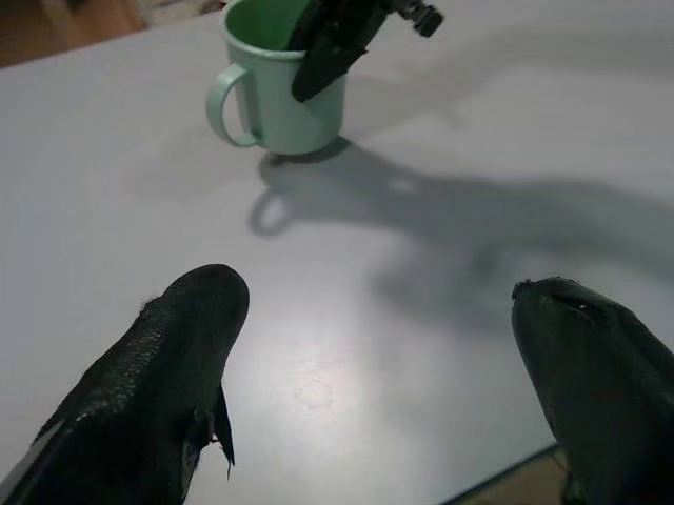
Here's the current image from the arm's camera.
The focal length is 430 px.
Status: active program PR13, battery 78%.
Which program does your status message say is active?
The active program is PR13.
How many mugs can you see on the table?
There is one mug on the table.
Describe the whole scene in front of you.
A pale green mug is on a white tabletop, with another dark gripper reaching over its rim and gripping its side. Shadows stretch across the table to the right of the mug. My own two dark, worn gripper fingers are open in the foreground.
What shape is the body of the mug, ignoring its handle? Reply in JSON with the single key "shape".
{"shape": "cylindrical"}
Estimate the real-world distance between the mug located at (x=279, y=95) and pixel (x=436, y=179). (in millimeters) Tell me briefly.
approx 125 mm
